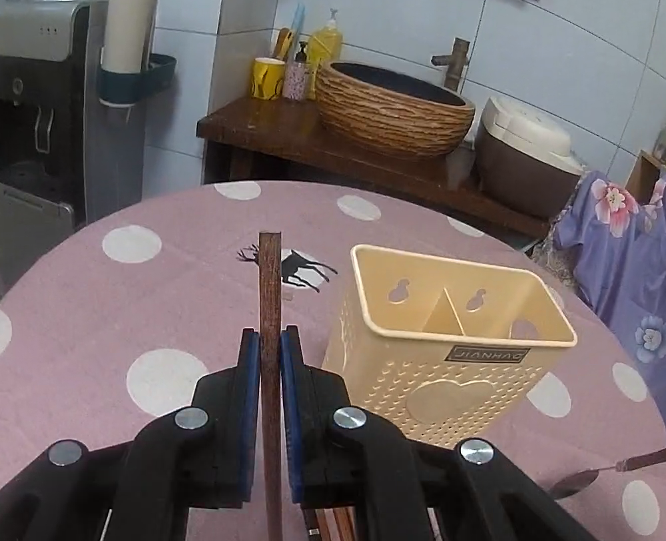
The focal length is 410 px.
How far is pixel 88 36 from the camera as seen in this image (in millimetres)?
528

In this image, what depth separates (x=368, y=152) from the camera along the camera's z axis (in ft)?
2.707

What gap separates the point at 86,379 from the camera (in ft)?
0.899

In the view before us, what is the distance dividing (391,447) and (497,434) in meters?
0.326

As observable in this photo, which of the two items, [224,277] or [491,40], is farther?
[491,40]

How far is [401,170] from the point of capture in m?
0.801

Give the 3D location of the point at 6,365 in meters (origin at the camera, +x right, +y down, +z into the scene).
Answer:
(-0.261, 0.086, 0.250)

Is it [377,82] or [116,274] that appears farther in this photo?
[377,82]

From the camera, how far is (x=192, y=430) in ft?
0.236

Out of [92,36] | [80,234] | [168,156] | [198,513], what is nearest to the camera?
[198,513]

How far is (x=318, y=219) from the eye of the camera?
1.844 feet

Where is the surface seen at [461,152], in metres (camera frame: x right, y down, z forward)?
(0.340, -0.293, 0.989)

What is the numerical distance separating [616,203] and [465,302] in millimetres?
739

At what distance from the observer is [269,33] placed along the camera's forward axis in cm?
103.2

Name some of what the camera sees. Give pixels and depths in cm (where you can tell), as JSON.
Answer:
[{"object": "spoon", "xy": [662, 454]}, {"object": "pink dotted tablecloth", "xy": [110, 322], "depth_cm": 32.7}, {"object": "cream plastic utensil holder", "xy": [443, 355], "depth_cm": 20.2}, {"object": "dark wooden chopstick", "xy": [270, 282], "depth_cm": 11.1}]

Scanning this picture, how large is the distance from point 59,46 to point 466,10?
1.029 meters

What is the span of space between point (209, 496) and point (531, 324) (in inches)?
9.88

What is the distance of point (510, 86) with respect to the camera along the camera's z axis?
1.053 metres
